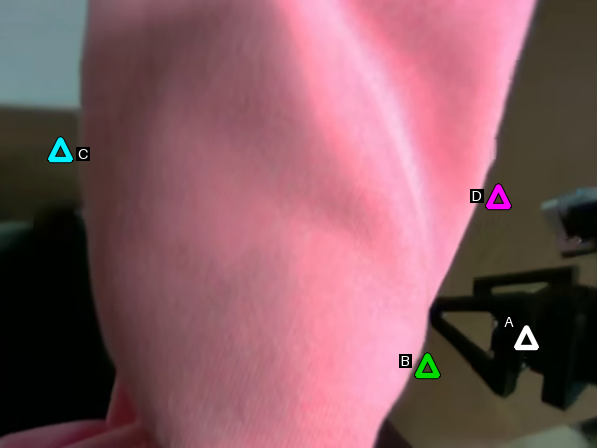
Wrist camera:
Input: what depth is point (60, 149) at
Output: Roughly 49.8 cm from the viewpoint.
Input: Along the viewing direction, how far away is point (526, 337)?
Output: Around 25.9 cm.
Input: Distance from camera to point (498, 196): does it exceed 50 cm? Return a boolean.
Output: True
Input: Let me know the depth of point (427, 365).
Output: I'd say 77.4 cm.
